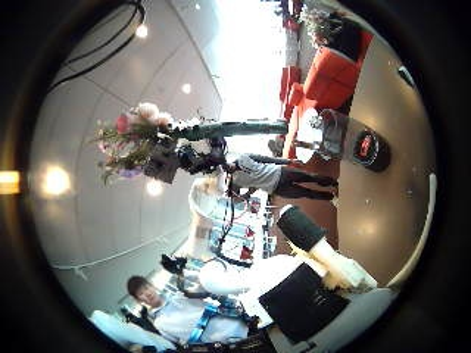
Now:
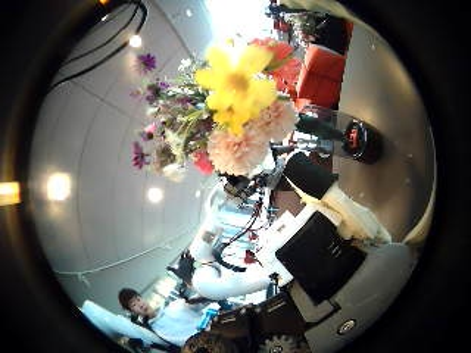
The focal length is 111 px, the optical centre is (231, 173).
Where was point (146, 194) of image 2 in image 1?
[146, 187]
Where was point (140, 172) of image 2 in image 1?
hidden
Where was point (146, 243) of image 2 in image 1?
[144, 236]
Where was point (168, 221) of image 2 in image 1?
[167, 214]
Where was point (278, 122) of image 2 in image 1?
moved
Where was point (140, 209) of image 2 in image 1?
[139, 202]
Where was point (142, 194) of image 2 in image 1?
[141, 187]
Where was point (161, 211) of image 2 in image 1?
[160, 204]
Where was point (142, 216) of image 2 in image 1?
[140, 209]
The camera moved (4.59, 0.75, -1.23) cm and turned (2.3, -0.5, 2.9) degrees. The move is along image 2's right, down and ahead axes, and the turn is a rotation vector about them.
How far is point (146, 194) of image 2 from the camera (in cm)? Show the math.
Match in image 1: (146, 187)
Lens distortion: too large to triangulate
Estimated depth ≈ 170.6 cm
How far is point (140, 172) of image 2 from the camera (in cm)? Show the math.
Match in image 1: hidden, so can't triangulate
Estimated depth ≈ 156.6 cm
